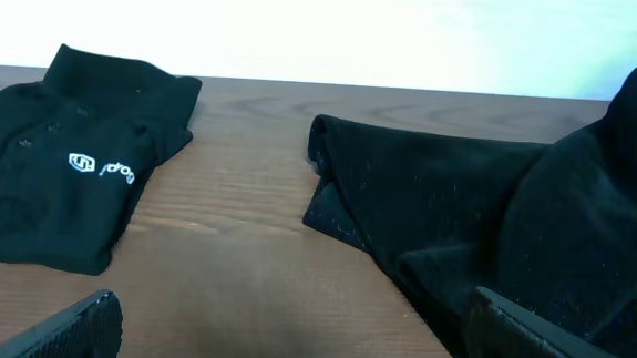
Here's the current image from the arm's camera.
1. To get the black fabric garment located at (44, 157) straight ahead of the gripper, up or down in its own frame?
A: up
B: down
B
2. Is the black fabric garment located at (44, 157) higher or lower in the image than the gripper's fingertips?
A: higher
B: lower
A
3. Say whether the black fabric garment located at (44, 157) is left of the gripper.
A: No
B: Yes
B
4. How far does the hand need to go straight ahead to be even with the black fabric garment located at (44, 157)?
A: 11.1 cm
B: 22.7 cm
B
